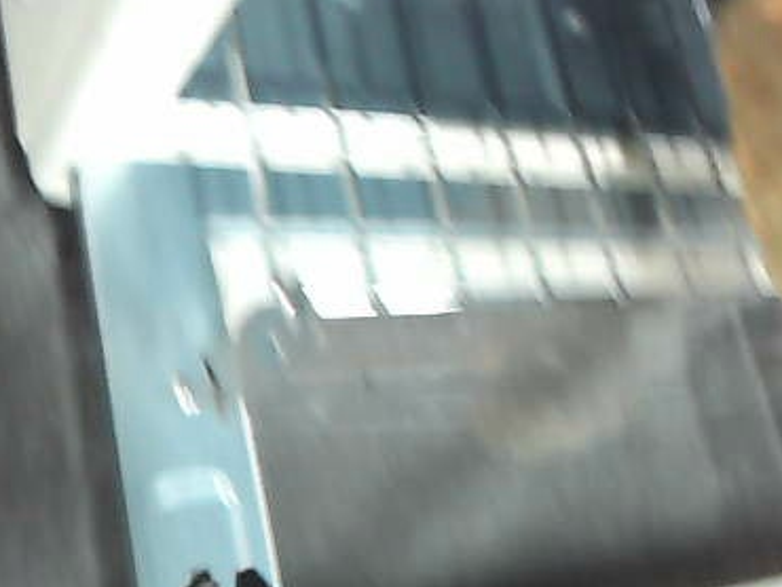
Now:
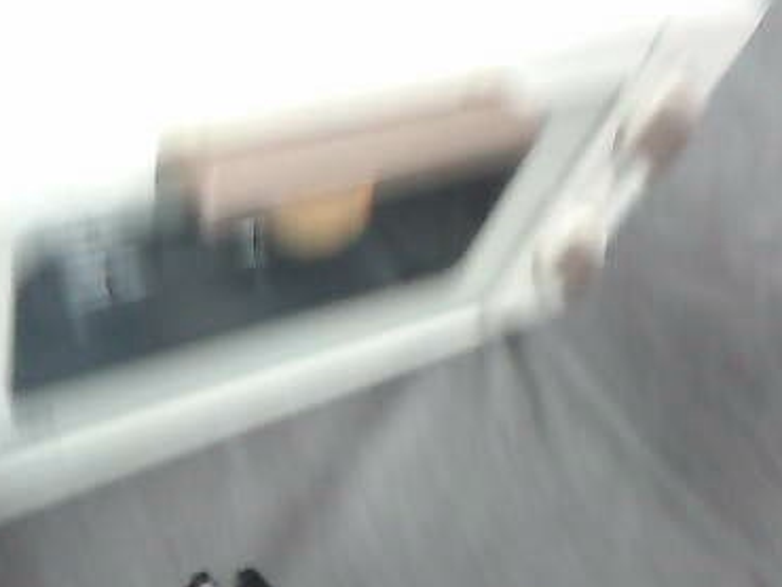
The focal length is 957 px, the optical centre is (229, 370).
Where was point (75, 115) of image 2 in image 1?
out of view
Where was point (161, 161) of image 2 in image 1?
out of view
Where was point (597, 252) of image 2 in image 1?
out of view
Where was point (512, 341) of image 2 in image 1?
out of view
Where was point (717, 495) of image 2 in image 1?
out of view
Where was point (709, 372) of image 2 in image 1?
out of view
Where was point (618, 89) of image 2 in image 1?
out of view
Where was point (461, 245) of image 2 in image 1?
out of view
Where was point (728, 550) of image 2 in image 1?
out of view
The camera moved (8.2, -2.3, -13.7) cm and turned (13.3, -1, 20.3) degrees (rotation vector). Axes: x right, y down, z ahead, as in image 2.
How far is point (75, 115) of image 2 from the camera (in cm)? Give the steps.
Same point in image 1: out of view, so can't triangulate
Estimated depth ≈ 26.2 cm
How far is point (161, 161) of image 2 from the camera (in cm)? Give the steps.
Same point in image 1: out of view, so can't triangulate
Estimated depth ≈ 29.1 cm
